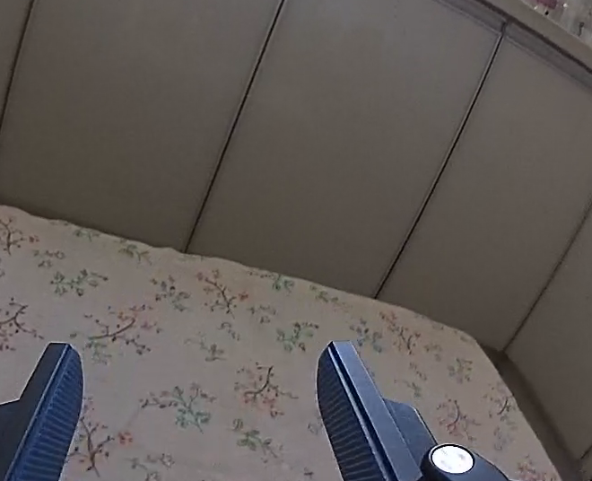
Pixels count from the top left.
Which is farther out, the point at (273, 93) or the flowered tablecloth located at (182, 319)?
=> The point at (273, 93), by depth.
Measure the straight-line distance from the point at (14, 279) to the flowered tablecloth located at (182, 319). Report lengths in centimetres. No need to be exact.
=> They're about 14 cm apart.
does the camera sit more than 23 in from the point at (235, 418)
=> no
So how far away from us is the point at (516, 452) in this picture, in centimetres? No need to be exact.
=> The point at (516, 452) sits about 48 cm away.
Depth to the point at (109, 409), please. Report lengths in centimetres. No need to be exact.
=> 33 cm or so.
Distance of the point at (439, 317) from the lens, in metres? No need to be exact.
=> 1.20 m, roughly.
